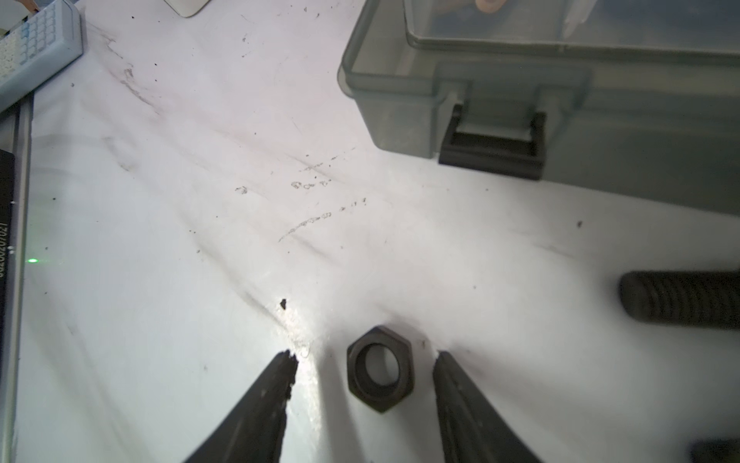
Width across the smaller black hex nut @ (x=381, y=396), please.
0.9 in
